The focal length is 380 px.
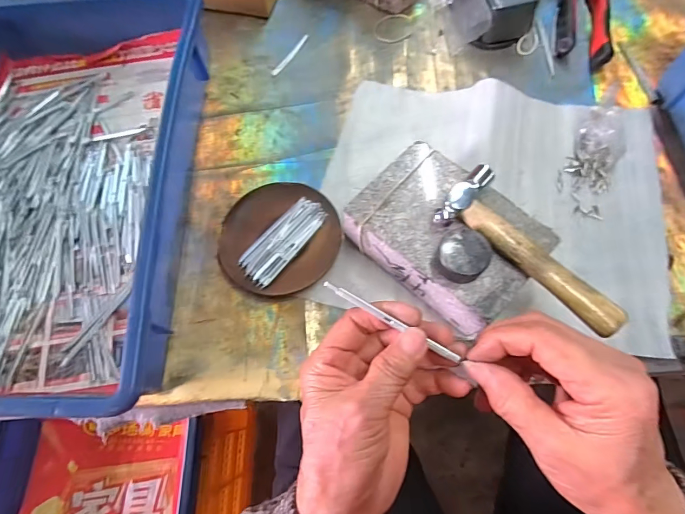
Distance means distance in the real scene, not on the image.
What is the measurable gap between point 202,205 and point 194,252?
5.2 centimetres

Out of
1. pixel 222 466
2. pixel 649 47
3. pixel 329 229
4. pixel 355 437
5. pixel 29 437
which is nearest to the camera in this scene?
pixel 355 437

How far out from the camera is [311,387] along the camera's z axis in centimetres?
22.5

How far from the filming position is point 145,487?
549 mm

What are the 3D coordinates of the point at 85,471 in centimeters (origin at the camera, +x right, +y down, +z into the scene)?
(-37.7, 31.4, 55.7)

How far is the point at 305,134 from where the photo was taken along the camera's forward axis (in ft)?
1.38

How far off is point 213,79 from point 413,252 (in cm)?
33.7

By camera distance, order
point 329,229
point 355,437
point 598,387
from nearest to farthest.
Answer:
point 598,387 < point 355,437 < point 329,229

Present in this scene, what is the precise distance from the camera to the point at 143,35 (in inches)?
17.90

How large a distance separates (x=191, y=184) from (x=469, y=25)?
35.6cm

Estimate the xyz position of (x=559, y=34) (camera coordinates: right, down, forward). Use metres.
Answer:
(0.258, -0.264, 0.452)

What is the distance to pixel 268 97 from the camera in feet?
1.46

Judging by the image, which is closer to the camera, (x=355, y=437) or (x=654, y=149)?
(x=355, y=437)

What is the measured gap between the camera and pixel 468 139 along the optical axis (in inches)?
15.56

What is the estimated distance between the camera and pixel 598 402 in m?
0.17

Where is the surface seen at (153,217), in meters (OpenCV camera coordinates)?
(-0.157, -0.033, 0.316)

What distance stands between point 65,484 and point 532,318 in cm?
68.9

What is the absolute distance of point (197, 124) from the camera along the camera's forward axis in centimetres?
42.3

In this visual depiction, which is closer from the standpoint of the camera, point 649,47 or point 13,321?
point 13,321

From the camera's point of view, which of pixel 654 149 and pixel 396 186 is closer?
pixel 396 186

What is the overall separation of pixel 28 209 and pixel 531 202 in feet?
1.65

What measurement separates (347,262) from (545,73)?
329 millimetres

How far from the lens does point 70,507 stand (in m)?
0.54
